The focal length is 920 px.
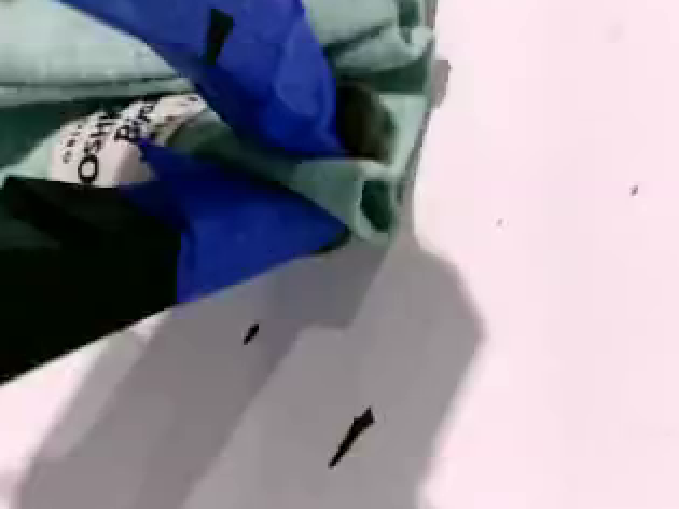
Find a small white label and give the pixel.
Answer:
(126,139)

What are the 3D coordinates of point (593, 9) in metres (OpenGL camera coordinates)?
(0.028, 0.030, -0.100)

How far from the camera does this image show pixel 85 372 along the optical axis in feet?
0.418

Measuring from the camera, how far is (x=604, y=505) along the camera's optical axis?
0.090m

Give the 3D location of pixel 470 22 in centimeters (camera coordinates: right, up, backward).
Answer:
(1.6, 3.0, -10.7)

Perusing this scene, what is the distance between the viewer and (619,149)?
3.78 inches

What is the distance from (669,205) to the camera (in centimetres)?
9.2

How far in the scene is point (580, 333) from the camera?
0.095m

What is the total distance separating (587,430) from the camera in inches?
3.64

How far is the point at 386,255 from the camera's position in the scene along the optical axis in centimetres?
10.8

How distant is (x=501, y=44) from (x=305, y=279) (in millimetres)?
39

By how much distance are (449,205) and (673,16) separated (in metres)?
0.033

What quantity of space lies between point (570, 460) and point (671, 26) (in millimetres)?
51

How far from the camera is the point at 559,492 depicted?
93mm
